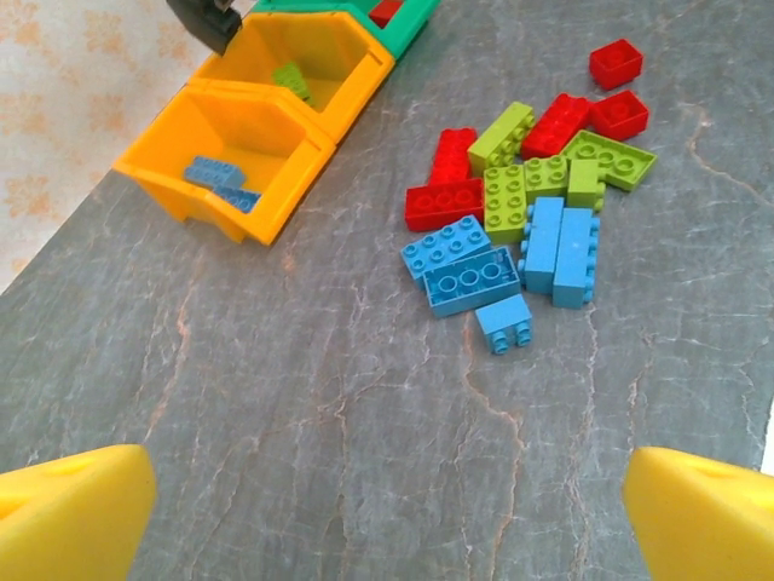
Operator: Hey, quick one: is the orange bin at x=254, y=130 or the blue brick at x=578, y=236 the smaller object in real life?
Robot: the blue brick
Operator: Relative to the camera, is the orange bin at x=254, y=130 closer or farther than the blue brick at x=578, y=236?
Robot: farther
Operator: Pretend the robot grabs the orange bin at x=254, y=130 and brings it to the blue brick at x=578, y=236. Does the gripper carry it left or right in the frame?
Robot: right
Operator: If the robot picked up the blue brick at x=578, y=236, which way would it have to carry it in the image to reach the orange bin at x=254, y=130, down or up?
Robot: up
